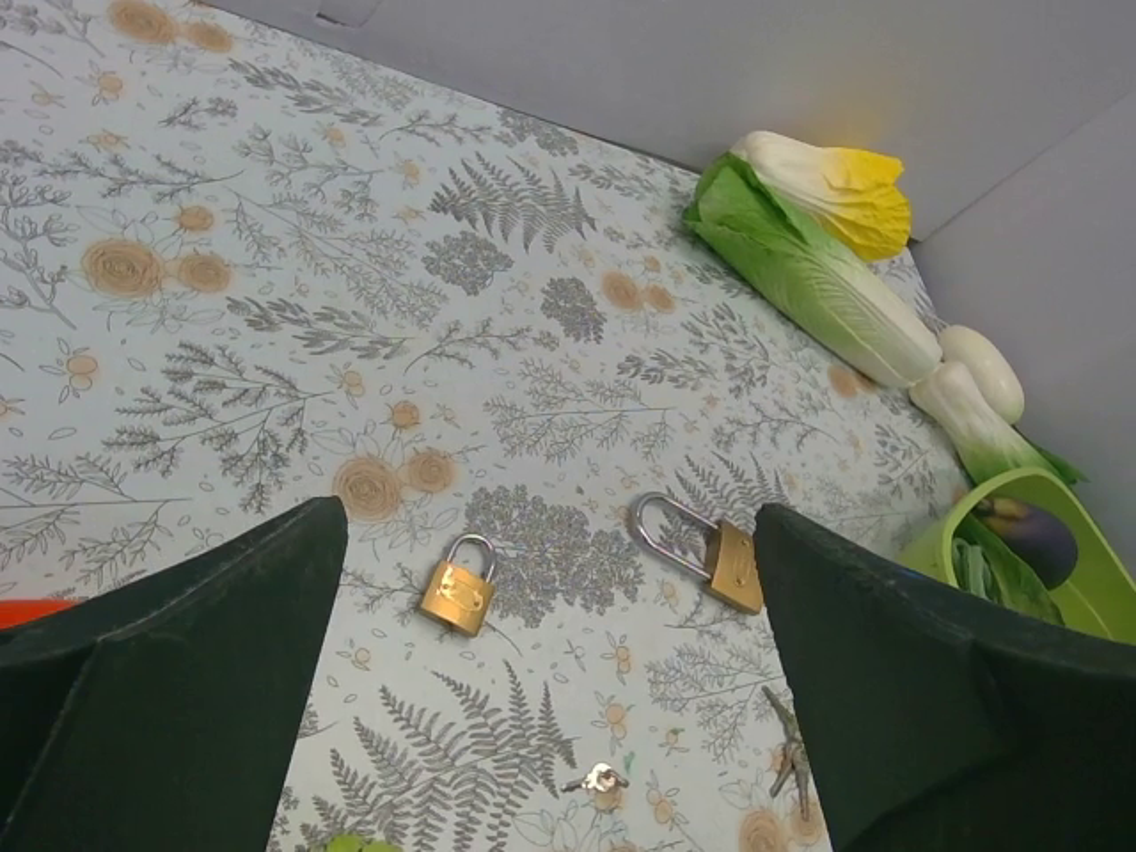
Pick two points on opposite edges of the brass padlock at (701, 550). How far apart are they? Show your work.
Physical size: about 4.4 cm
Edge pixels: (689, 568), (723, 521)
Apparent size = sqrt((723 - 689)^2 + (568 - 521)^2) = 58 px
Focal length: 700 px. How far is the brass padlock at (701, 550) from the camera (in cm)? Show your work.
Distance from the camera = focal length * physical size / apparent size = 700 * 4.4 / 58 = 53.1 cm
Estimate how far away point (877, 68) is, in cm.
66.6
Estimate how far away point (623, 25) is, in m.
0.587
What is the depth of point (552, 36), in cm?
58.5
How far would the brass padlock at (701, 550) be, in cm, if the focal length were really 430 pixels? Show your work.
Distance from the camera = focal length * physical size / apparent size = 430 * 4.4 / 58 = 32.6 cm
